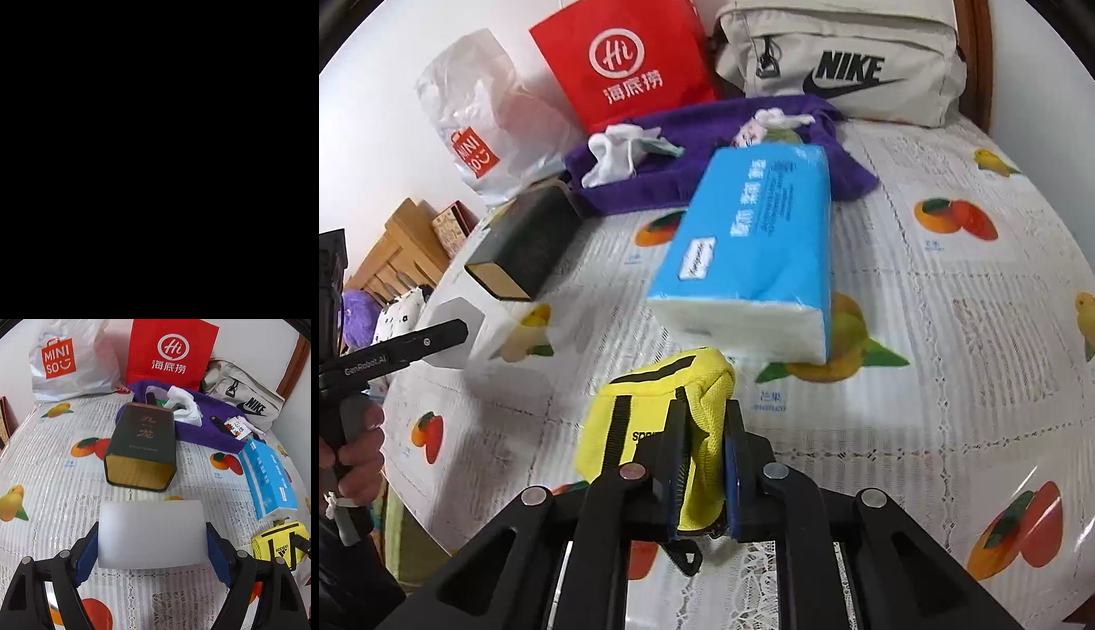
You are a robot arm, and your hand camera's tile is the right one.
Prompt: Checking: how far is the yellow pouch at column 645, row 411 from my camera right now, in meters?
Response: Around 0.115 m

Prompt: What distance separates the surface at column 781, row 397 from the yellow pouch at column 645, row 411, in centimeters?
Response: Around 8.1 cm

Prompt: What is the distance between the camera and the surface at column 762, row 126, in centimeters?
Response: Around 27.3 cm

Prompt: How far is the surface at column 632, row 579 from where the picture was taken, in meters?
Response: Around 0.123 m

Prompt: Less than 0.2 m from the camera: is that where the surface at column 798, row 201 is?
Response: Yes

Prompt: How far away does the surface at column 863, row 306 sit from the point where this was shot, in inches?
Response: Around 7.2 in

